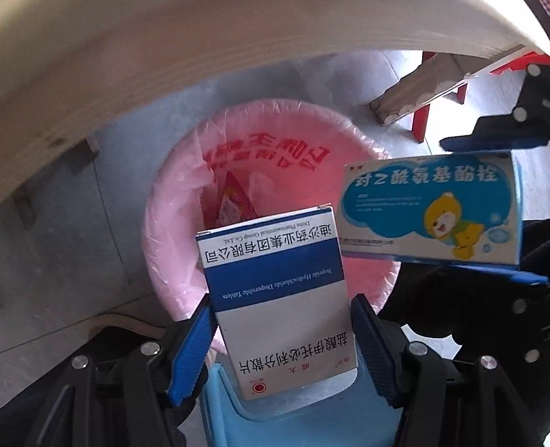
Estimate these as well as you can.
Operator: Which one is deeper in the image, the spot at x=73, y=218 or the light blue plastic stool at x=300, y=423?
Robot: the spot at x=73, y=218
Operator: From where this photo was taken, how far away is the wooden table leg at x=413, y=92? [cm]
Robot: 42.2 cm
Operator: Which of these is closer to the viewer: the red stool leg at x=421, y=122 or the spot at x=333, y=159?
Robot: the spot at x=333, y=159
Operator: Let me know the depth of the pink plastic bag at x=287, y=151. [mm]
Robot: 315 mm
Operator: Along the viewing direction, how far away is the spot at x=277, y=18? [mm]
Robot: 104 mm
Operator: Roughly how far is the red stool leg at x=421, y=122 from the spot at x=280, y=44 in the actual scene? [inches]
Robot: 22.7 in
